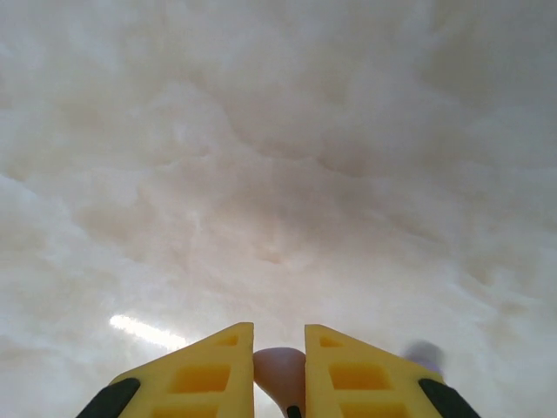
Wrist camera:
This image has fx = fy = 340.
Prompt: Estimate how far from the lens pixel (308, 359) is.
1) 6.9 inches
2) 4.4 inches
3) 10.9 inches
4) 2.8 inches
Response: 4

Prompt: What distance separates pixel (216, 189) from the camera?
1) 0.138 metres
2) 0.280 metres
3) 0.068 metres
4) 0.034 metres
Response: 1

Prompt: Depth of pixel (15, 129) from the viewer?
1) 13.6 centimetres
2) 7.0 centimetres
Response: 1

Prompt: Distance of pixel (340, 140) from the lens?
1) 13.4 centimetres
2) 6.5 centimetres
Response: 1

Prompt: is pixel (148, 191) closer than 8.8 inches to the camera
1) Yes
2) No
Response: 1

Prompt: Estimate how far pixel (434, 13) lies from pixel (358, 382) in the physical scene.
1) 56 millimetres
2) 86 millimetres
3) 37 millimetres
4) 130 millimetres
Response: 4

